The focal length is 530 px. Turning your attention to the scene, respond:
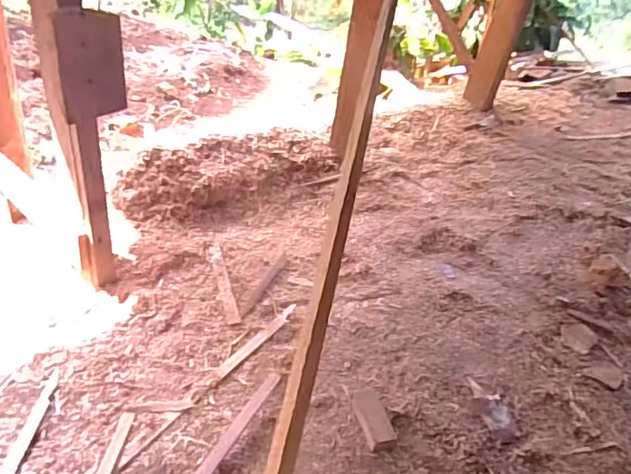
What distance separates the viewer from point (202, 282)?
120.0 cm

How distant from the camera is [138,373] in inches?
38.87

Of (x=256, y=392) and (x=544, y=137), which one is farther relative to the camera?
(x=544, y=137)

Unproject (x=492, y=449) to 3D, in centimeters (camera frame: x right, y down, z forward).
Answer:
(30.9, 37.2, 93.7)

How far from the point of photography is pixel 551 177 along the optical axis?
5.939 ft

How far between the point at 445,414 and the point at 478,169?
1.101 m

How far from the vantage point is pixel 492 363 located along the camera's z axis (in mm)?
1116

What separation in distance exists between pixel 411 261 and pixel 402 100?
44.82 inches

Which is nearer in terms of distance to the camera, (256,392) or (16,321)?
(256,392)

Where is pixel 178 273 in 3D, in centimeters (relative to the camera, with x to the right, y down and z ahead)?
(-31.1, 8.2, 120.4)

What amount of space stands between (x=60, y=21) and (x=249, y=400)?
714 millimetres

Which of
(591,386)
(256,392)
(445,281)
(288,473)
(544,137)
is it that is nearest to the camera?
(288,473)

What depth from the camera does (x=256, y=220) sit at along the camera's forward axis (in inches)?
57.03

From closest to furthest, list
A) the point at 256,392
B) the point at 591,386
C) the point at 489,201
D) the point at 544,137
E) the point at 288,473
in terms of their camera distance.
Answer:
the point at 288,473 < the point at 256,392 < the point at 591,386 < the point at 489,201 < the point at 544,137

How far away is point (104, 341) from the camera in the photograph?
1.051 m

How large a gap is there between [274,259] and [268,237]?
10.3cm

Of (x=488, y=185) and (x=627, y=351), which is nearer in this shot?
(x=627, y=351)

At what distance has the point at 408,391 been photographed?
39.68 inches

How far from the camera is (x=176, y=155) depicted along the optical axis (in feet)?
4.536

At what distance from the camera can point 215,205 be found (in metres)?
1.408

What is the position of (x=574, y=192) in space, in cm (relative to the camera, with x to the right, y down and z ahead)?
(83.4, -14.3, 173.2)

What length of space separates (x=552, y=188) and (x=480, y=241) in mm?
431

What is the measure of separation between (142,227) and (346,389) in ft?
2.073
